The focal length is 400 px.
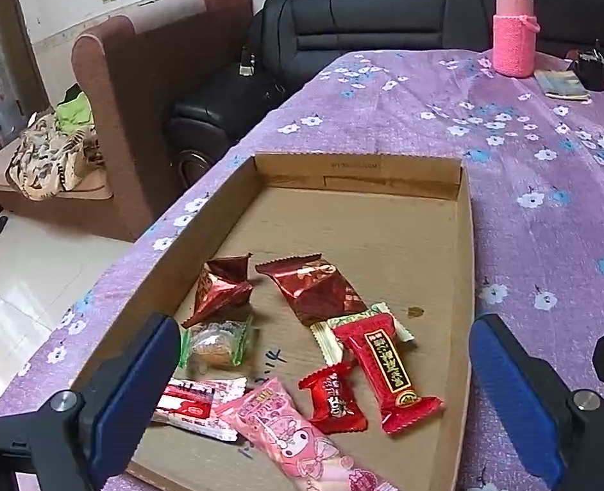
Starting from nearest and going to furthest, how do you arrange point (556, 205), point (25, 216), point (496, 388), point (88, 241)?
point (496, 388) → point (556, 205) → point (88, 241) → point (25, 216)

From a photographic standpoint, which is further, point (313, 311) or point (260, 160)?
point (260, 160)

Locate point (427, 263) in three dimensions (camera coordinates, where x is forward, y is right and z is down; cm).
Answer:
(28.6, 9.4, 1.4)

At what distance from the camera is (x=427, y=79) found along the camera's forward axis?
1.944ft

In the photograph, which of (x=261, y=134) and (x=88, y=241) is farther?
(x=88, y=241)

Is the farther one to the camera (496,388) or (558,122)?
(558,122)

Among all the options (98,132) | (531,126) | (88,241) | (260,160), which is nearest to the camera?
(260,160)

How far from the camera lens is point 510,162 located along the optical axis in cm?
36.6

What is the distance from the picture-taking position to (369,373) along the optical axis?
0.658 ft

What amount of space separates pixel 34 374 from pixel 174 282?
14.1cm

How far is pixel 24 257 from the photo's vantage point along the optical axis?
5.872 ft

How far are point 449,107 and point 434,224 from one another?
272mm

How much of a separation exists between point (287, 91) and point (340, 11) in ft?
1.36

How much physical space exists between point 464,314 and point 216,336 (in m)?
0.15

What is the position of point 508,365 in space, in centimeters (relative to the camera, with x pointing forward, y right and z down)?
(8.6, 5.1, 3.1)

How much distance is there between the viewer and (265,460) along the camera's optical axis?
0.19 m

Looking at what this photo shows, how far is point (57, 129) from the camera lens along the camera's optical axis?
6.096 ft

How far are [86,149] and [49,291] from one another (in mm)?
678

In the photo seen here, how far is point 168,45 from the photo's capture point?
128.8 cm

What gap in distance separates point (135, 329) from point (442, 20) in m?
1.55

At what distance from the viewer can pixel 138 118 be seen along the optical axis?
1.27 m

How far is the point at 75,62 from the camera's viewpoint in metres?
1.10

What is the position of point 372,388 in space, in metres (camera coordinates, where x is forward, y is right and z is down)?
(0.201, 0.037, 0.078)
